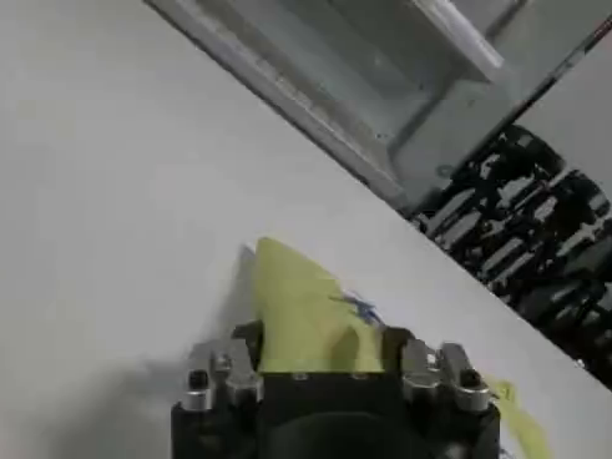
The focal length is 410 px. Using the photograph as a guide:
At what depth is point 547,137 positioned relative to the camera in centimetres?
157.4

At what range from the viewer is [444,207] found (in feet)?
4.189

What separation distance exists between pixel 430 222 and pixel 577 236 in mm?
664

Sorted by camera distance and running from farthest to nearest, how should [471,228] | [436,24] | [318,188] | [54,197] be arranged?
[471,228] > [436,24] > [318,188] > [54,197]

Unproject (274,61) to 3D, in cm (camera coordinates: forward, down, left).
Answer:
(116.0, -47.1, 8.8)

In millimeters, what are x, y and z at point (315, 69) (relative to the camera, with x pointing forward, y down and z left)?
(1306, -506, -31)

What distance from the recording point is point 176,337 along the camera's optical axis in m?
0.183

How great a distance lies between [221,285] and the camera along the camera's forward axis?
230mm

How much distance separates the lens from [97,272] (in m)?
0.178

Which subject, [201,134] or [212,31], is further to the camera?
[212,31]

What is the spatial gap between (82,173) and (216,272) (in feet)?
0.292

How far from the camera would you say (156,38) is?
1.475ft

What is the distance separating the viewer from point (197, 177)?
0.296 metres

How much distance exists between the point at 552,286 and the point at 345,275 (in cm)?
142.3

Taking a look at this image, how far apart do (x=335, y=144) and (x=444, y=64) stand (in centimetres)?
53.6

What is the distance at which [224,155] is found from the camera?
1.163 feet

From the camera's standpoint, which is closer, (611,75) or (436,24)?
(436,24)

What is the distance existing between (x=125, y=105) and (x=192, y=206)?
10.2 cm

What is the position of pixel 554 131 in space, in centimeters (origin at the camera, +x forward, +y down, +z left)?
(156.4, -36.8, -93.3)

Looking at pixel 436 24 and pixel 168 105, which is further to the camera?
pixel 436 24

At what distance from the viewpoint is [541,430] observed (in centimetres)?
38.7

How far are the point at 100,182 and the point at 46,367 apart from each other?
114mm

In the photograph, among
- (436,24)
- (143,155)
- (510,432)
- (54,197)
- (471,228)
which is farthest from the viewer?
(471,228)
